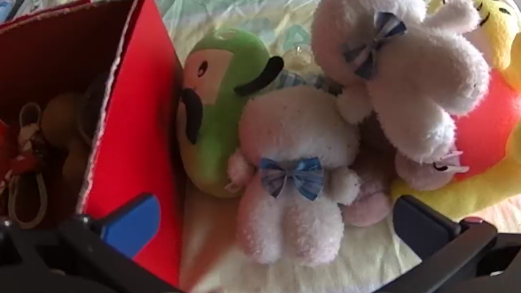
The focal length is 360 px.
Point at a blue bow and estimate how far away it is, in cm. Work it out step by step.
Position in the image: (293, 169)
Opposite edges: (260, 180), (324, 178)
Apparent span = √((324 − 260)² + (180 − 178)²) = 64 px
Real span ≈ 4.0 cm
Distance from the camera = focal length × real span ÷ apparent span = 360 × 4.0 ÷ 64 = 22.5 cm
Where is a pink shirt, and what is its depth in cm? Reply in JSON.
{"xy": [506, 122], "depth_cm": 19.2}
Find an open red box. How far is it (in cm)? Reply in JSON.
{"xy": [143, 97], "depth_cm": 21.8}
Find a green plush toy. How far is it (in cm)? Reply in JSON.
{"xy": [215, 107], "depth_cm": 24.3}
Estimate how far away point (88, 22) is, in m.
0.244
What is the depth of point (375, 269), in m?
0.226
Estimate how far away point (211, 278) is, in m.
0.234
